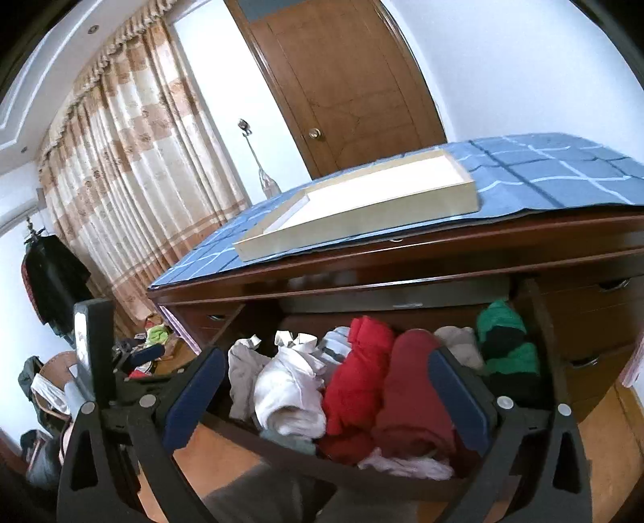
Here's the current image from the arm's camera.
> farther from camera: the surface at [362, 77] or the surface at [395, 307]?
The surface at [362, 77].
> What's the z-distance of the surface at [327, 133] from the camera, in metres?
1.31 m.
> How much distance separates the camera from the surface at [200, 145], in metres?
1.21 m.
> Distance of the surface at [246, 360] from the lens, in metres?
0.32 m.
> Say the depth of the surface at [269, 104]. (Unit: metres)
1.22 m.
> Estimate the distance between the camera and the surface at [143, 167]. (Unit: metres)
1.29 m.
